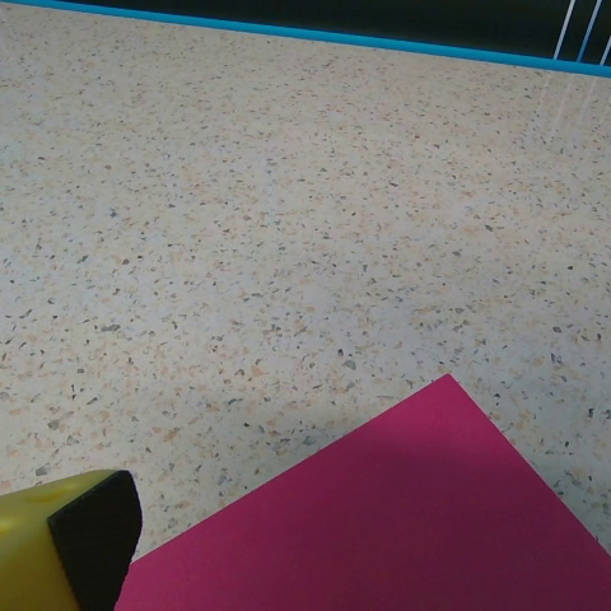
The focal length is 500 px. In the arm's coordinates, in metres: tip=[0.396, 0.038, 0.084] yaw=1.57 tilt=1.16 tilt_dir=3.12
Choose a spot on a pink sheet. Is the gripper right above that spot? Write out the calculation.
Pink sheet: pixel (420, 512)
Spot straight below the gripper: (365, 584)
Offset right in the picture ≈ 0.018 m
Offset up in the picture ≈ 0.022 m
Picture right, in the arm's axes = (cos(yaw), sin(yaw)) = (cos(1.57), sin(1.57)) = (0.001, 1.000)
Picture up, in the arm's axes = (-sin(yaw), cos(yaw)) = (-1.000, 0.001)
Move = offset right × picture right + offset up × picture up = 0.018 × (0.001, 1.000) + 0.022 × (-1.000, 0.001) = (-0.022, 0.018) m
Goal = tip + move = (0.396, 0.038) + (-0.022, 0.018) = (0.374, 0.056) m
Distance to move = √((-0.022)² + 0.018²) = 0.028 m
Lined up (within 0.02 m)? 0.028 ≥ 0.02, so no
